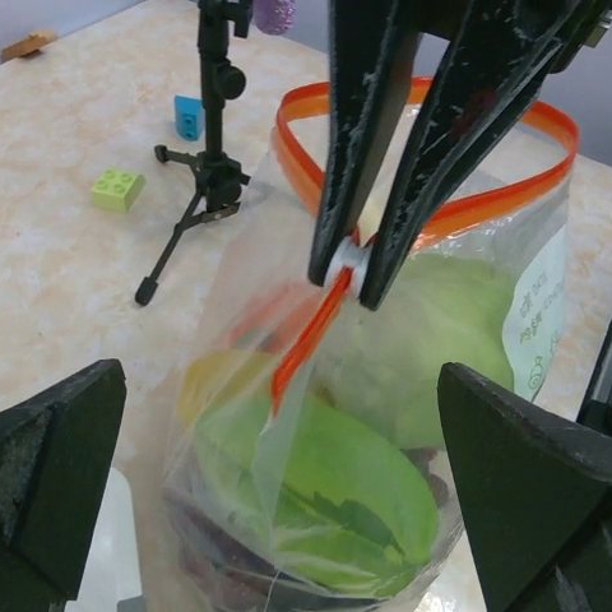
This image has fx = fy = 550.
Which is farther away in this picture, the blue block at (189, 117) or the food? blue block
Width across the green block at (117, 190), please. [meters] 0.040
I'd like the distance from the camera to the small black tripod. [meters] 0.451
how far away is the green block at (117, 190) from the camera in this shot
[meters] 0.490
